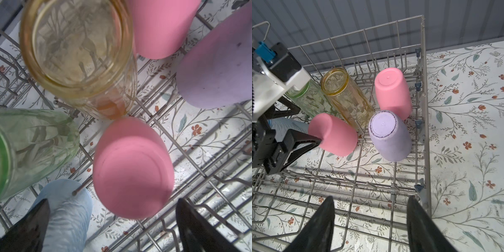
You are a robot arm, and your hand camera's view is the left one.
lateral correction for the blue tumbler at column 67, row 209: left
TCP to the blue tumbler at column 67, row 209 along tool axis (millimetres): 44
